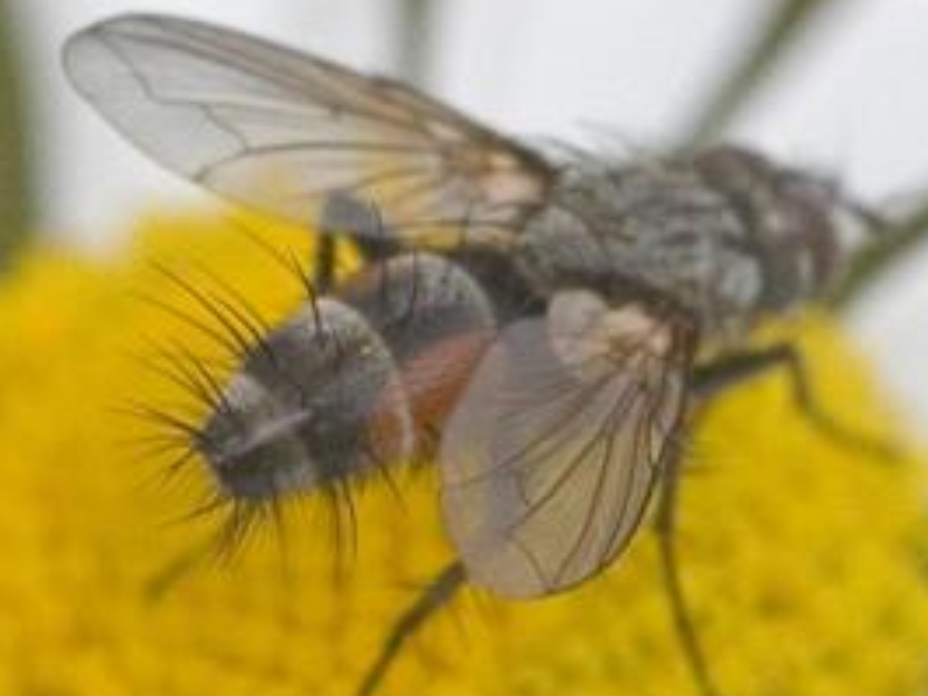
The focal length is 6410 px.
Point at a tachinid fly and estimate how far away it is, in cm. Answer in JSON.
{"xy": [478, 309], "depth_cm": 7.3}
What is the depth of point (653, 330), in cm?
7.4
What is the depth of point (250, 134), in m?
0.078
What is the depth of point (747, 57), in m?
0.094
